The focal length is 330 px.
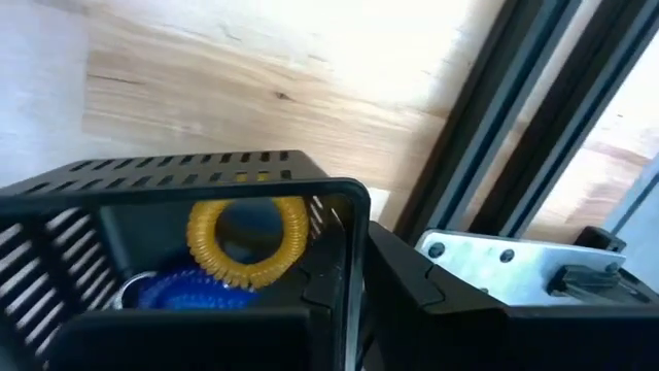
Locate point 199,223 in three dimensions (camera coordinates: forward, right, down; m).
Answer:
(0.130, -0.050, 0.014)

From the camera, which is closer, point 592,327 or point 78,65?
point 592,327

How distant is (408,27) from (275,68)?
0.059 meters

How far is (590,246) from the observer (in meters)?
0.253

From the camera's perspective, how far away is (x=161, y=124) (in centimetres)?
13.0

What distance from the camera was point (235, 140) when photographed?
14.2 cm

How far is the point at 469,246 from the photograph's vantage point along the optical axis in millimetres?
182

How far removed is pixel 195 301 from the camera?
5.55 inches

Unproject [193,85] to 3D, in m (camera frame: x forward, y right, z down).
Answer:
(0.127, -0.052, -0.038)

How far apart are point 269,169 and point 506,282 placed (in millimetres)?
183

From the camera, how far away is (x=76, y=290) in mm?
129

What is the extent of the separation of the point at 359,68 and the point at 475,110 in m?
0.057

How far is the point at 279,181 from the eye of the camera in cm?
8.8

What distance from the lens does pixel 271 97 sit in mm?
138

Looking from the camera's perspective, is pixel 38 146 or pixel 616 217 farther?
pixel 616 217

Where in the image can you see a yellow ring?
(247, 239)

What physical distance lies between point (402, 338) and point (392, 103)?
0.110 metres

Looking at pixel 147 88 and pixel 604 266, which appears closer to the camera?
pixel 147 88
